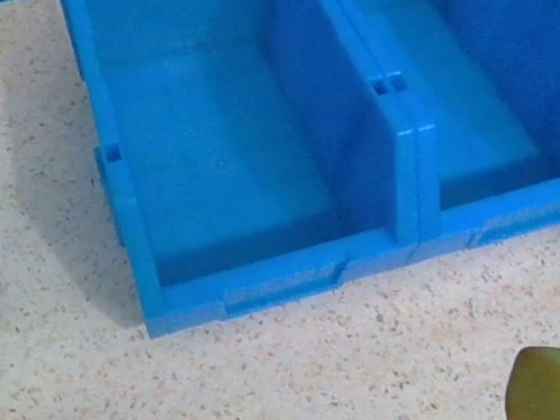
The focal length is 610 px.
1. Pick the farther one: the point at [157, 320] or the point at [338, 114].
The point at [338, 114] is the farther one.
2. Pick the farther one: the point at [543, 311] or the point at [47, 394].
The point at [543, 311] is the farther one.
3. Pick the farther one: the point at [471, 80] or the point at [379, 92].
The point at [471, 80] is the farther one.
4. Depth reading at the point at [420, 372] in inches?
14.4 inches, roughly.
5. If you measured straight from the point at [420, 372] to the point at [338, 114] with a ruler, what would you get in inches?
Roughly 6.1 inches in a straight line.
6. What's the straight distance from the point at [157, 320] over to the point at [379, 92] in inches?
roughly 6.6 inches
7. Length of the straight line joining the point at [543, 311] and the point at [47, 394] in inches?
About 11.6 inches apart.
